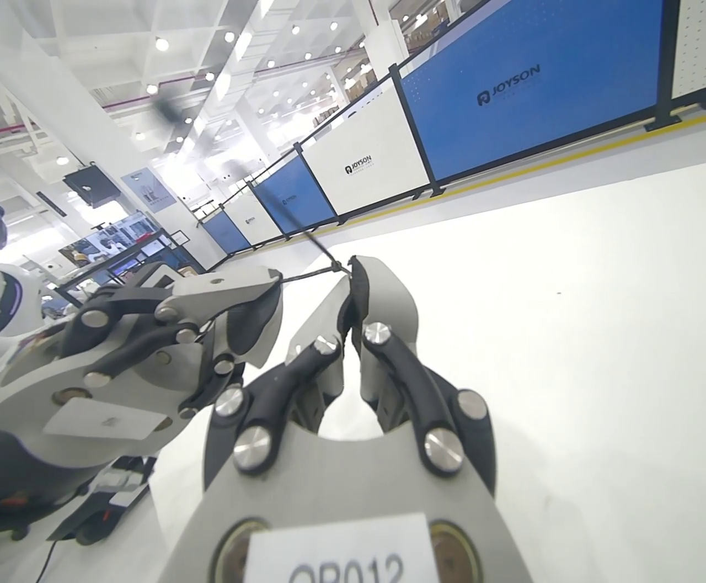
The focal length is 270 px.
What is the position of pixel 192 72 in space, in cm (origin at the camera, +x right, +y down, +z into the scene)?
(-390.8, -489.1, 583.2)

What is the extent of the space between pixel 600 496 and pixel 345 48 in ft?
31.106

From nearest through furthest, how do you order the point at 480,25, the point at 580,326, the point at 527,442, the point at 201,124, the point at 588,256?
the point at 527,442 → the point at 580,326 → the point at 588,256 → the point at 480,25 → the point at 201,124

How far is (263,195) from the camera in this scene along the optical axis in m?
3.586

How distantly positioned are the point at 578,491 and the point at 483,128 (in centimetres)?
239.4

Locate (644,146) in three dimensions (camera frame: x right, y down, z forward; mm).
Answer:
(1623, -746, 1402)

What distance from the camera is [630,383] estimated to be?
0.558ft

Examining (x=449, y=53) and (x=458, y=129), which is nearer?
(x=449, y=53)

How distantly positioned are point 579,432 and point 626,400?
0.123 ft

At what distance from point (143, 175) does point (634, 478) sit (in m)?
6.212

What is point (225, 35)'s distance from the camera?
18.470 feet

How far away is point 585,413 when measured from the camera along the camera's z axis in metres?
0.169

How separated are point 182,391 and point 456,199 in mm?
2246

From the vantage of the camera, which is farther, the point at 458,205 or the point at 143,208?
the point at 143,208

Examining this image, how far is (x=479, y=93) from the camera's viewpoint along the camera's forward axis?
1826 millimetres

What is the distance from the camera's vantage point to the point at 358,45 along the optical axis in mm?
6950

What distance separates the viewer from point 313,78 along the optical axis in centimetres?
673.5

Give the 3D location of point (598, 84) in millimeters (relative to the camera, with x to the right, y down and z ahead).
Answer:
(1479, -1190, 1523)

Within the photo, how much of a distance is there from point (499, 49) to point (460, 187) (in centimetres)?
89.7

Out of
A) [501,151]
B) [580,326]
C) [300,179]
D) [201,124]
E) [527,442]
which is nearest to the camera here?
[527,442]

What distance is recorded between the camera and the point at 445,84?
1882mm

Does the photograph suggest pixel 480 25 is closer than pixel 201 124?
Yes

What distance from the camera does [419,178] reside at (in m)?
2.458
